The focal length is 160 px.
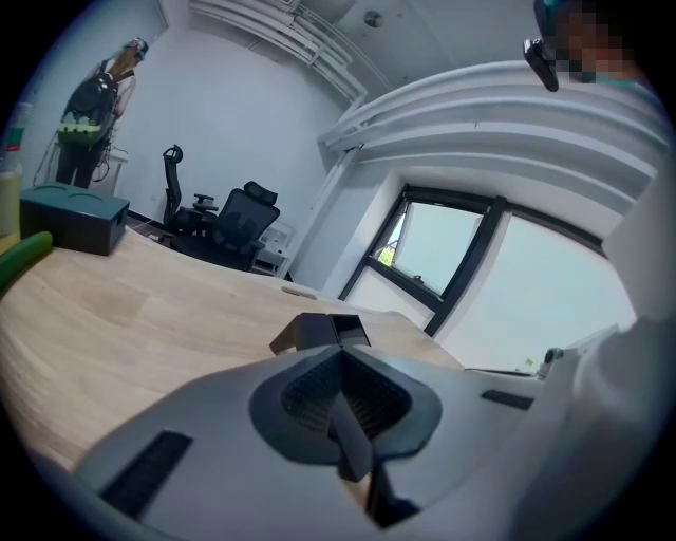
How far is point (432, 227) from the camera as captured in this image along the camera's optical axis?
1.305 metres

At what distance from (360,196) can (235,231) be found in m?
1.212

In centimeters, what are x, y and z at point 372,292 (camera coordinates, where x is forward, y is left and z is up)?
(143.5, -31.1, -21.5)

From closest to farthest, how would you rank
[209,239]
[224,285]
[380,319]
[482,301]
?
[224,285] < [380,319] < [482,301] < [209,239]

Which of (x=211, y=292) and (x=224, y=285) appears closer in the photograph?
(x=211, y=292)

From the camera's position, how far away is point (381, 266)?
1.391 m

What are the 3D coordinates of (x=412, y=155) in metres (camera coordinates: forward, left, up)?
(1.141, -0.641, 0.980)

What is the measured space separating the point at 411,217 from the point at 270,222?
1357 mm

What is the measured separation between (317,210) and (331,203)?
300mm

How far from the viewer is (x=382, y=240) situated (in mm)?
1508

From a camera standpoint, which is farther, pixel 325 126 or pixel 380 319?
pixel 325 126

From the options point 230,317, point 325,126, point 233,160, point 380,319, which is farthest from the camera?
point 325,126

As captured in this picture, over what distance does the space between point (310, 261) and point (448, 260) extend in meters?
1.411

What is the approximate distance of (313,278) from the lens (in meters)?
1.665

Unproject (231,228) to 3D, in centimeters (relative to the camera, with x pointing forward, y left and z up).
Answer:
(118.0, 89.7, 33.8)

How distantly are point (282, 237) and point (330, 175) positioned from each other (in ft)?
3.029

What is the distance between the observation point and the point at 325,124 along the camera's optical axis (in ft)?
5.523

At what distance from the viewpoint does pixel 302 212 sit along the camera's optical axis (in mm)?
2074

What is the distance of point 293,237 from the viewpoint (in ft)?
6.245

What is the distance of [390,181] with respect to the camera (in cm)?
131.9

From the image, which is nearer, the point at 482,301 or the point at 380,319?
the point at 380,319

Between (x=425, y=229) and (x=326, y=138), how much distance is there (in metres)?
1.589

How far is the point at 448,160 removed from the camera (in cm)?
86.6
